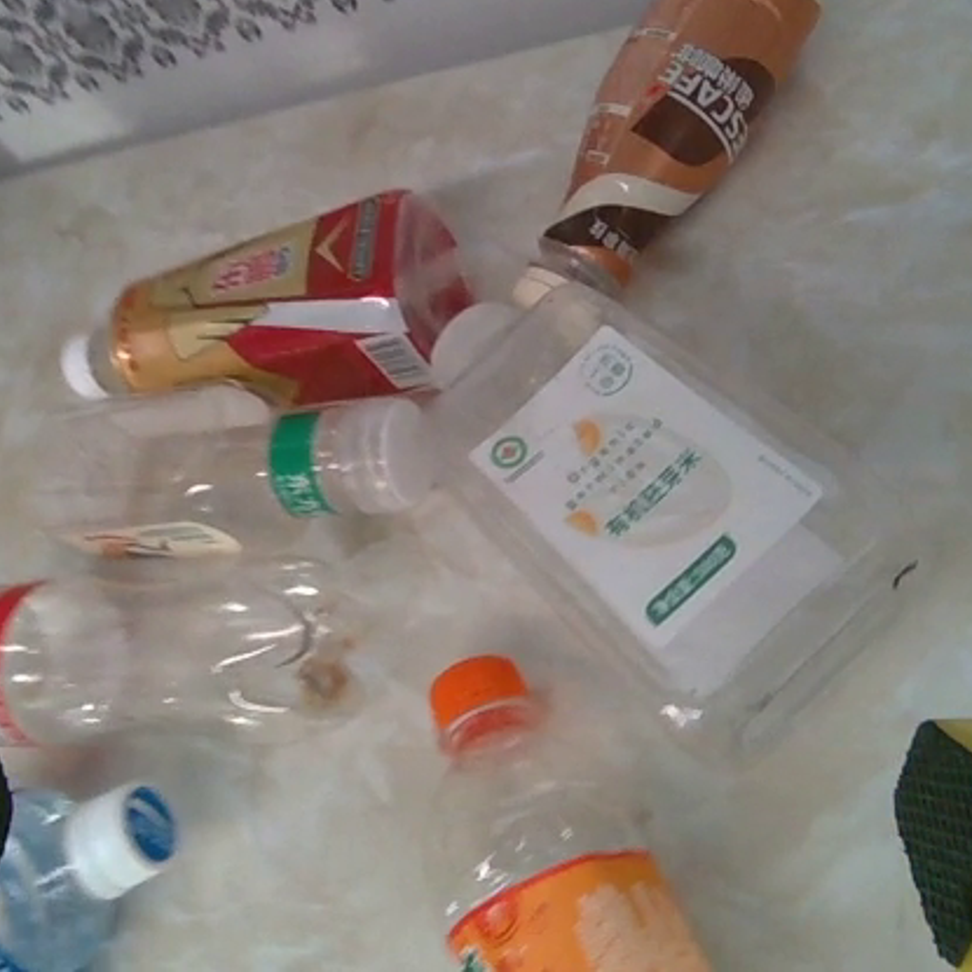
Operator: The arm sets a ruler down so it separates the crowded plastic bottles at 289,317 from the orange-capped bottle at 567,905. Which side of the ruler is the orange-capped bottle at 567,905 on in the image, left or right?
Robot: right
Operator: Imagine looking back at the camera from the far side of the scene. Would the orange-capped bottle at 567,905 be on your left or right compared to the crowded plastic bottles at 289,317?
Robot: left
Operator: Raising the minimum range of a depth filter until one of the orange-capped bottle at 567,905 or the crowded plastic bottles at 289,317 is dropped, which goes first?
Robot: the orange-capped bottle
